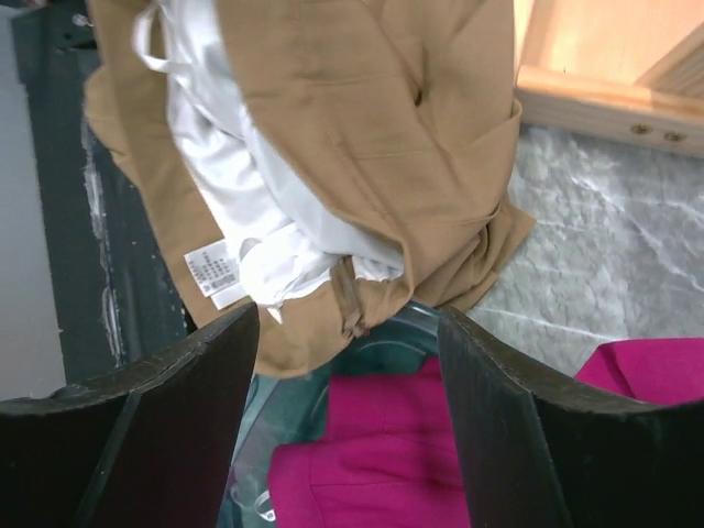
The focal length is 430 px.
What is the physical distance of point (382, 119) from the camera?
0.240m

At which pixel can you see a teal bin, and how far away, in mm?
(286, 396), 343 mm

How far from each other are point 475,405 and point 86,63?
1.455ft

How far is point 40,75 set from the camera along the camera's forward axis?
0.390 meters

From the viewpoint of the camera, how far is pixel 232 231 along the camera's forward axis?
0.949ft

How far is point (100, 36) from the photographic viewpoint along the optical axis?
239 mm

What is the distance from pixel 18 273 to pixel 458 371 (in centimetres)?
42.4

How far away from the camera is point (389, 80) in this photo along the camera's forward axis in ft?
0.778

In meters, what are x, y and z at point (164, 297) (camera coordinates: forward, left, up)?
(0.362, 0.165, -0.030)

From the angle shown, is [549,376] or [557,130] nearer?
[549,376]

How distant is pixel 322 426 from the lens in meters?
0.332

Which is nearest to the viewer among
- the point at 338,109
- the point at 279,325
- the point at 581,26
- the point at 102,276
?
the point at 279,325

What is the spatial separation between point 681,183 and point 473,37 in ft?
0.620

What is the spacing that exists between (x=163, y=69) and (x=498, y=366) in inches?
9.69

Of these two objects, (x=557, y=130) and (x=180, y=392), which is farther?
(x=557, y=130)

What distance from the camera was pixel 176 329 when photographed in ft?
1.177

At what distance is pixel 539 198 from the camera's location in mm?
329

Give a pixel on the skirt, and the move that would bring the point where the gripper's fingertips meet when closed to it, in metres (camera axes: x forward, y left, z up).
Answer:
(363, 122), offset (0.089, -0.007, 0.095)

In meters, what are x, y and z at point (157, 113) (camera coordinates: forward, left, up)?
(0.274, 0.130, 0.095)
